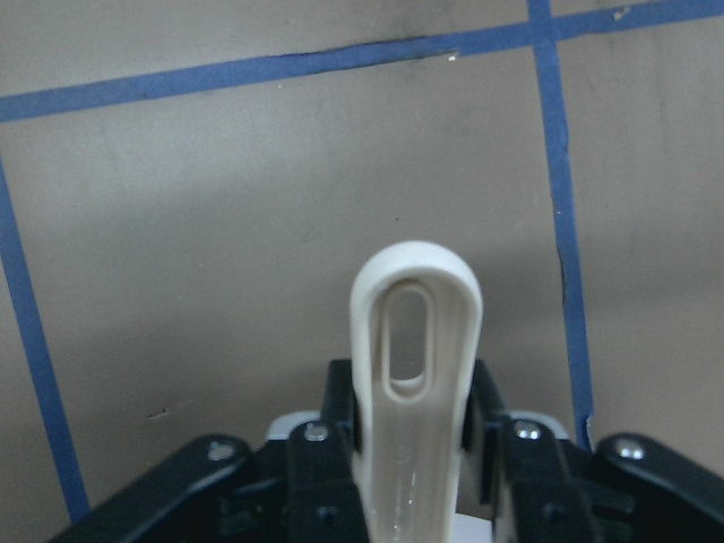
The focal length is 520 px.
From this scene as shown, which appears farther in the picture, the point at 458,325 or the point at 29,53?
the point at 29,53

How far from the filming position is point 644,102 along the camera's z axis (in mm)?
227

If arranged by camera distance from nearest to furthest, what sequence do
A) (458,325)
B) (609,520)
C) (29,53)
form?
(609,520)
(458,325)
(29,53)

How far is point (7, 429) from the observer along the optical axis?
230mm

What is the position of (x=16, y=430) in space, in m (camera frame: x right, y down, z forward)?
(-0.155, 0.071, 0.231)

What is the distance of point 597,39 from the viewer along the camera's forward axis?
0.224 meters

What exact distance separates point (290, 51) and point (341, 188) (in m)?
0.062

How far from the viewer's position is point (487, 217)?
0.230 m

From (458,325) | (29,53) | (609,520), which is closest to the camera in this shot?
(609,520)

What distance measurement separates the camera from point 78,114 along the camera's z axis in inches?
8.74

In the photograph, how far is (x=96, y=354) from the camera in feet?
0.756

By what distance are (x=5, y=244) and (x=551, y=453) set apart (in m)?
0.233

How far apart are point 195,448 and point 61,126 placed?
0.182m

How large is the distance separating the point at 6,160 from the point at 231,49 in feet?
0.352

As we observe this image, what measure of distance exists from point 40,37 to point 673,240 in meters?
0.289

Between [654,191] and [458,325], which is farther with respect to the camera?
[654,191]

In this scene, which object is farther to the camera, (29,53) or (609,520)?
(29,53)

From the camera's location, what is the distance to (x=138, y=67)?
0.222 metres

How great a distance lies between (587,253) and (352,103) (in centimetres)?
12.3

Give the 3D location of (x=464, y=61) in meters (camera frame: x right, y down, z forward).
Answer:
(0.042, -0.090, 0.224)

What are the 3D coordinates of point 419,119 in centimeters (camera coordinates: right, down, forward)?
(2.3, -6.5, 22.6)

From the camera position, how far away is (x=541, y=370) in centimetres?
23.7

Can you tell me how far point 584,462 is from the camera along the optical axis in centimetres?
10.8
